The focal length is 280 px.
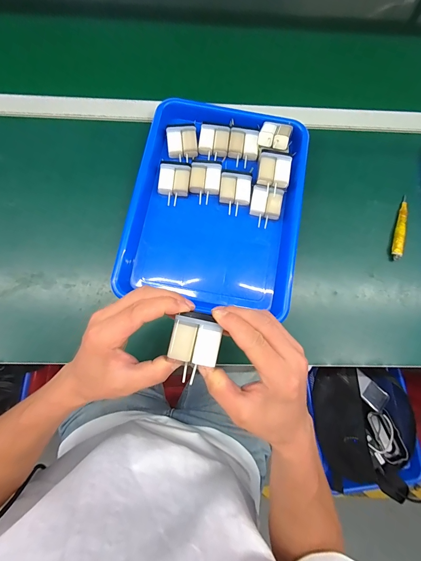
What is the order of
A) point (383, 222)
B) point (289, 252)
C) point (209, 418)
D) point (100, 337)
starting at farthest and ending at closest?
point (209, 418)
point (383, 222)
point (289, 252)
point (100, 337)

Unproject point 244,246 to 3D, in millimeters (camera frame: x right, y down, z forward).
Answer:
(53, -54, 418)

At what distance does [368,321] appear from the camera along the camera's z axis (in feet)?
1.37

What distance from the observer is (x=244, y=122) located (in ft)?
1.40

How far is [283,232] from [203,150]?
0.18 m

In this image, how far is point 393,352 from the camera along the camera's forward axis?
0.40m

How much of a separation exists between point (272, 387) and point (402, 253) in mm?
341

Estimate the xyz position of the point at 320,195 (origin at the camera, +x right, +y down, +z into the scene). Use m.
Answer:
(0.185, -0.144, 0.447)

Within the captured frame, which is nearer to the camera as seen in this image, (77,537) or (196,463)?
(77,537)

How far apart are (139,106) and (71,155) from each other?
147 millimetres

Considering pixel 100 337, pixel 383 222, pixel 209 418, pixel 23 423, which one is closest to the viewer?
pixel 100 337

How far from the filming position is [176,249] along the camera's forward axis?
418 mm

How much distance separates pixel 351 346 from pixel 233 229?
0.811ft

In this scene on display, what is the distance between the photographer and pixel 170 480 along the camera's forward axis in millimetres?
369

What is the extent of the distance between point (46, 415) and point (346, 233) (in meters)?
0.47

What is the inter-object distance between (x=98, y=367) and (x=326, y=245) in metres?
0.37

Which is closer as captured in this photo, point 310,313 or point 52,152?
point 310,313

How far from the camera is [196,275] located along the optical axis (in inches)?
16.34

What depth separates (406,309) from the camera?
0.42m

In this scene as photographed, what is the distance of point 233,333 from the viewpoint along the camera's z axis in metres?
0.24

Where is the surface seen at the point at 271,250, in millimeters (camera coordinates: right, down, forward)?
(93, -47, 414)

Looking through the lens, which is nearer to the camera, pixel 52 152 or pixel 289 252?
pixel 289 252

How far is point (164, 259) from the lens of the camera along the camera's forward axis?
0.41m
